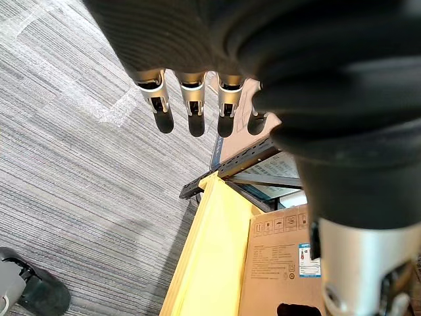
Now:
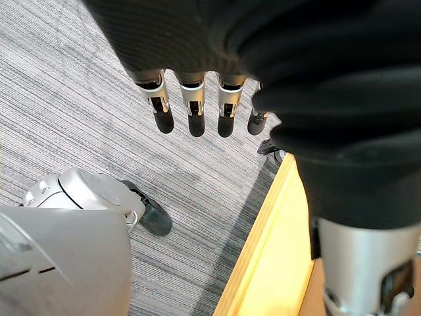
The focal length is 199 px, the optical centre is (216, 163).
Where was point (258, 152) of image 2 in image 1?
[180, 197]
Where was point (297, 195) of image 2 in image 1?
[215, 236]
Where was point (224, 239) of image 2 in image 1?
[145, 305]
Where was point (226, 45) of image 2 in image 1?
on the gripper
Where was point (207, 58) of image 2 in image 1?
on the gripper
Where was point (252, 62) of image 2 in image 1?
on the gripper
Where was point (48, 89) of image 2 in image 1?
out of view
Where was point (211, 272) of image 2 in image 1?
out of view
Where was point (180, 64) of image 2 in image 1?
on the gripper
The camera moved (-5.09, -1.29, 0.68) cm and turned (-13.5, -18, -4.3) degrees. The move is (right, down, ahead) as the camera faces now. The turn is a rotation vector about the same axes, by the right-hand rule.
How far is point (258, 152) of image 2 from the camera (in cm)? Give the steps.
Match in image 1: (180, 197)
Lens distortion: small
With the camera's turn undone = (180, 197) rotated by (13.5, 18, 4.3) degrees = (243, 149)
Shift in x = 243 - 258 = -15 px
Pixels from centre = 243 - 216 = 27 px
Depth = (focal length * move right - pixels from centre * move ahead) / shift = (199 * (-5.09) - 27 * 0.68) / (-15) = (-1012.91 - 18.36) / (-15) = -1031.27 / (-15) = 68.8 cm
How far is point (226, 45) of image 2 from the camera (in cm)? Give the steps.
Match in image 1: it moves with the camera, so can't triangulate
Estimated depth: about 6.1 cm
